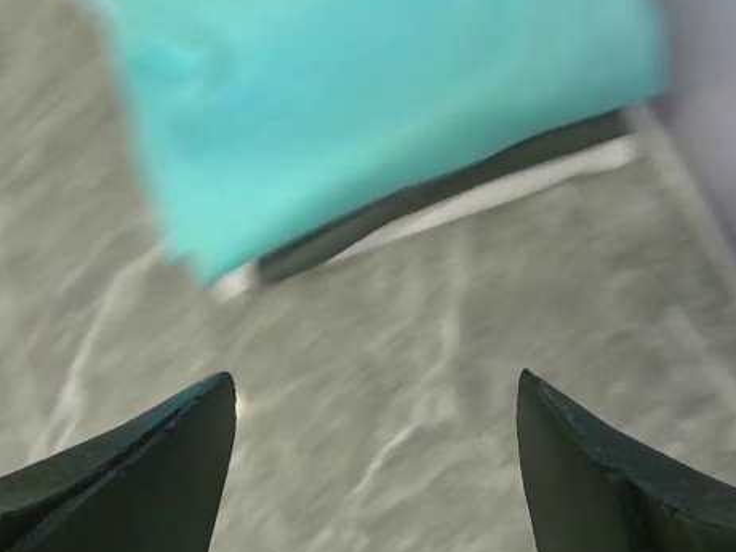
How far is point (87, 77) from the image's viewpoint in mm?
390

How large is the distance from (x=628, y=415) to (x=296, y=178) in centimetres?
22.6

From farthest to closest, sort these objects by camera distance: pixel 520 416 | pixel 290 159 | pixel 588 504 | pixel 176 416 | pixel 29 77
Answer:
pixel 29 77 > pixel 290 159 > pixel 520 416 > pixel 176 416 > pixel 588 504

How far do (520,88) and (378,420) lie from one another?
19.1cm

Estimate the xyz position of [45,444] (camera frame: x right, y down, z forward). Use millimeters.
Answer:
(-186, 97, 363)

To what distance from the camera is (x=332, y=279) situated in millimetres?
367

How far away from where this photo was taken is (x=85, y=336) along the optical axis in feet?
1.214

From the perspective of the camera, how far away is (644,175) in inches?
14.39

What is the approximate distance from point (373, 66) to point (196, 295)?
167 millimetres

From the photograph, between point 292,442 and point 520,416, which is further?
point 292,442

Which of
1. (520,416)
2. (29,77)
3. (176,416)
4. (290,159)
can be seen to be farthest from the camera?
(29,77)

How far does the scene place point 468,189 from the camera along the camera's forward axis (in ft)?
1.096

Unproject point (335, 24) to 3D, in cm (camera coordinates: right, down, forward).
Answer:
(-1.5, -11.5, 29.6)

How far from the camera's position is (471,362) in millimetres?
356

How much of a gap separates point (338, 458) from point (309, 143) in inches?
6.93

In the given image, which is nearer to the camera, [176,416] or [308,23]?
[176,416]

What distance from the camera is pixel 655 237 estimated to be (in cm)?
36.0

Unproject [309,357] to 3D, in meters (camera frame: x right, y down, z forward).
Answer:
(-0.033, 0.047, 0.362)

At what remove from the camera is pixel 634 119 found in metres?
0.371

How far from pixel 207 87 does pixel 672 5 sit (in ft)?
0.779

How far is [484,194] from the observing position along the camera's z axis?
0.343 m

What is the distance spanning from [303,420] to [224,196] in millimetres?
139

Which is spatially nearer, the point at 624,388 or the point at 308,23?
the point at 308,23
